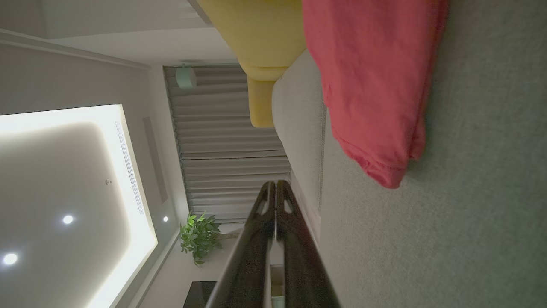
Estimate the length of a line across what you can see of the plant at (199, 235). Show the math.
Actual span ≈ 73.1 cm
Endpoints: (199, 218), (201, 264)
Apparent span = √((201 - 199)² + (264 - 218)²) = 46 px
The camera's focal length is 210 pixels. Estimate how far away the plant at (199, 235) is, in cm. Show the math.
Distance from the camera = focal length × actual span / apparent span = 210 × 73.1 / 46 = 333.7 cm
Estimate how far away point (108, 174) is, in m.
2.489
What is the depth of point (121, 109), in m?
2.663
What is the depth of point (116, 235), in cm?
256.6
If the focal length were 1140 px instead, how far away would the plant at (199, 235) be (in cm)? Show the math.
Distance from the camera = focal length × actual span / apparent span = 1140 × 73.1 / 46 = 1811.6 cm
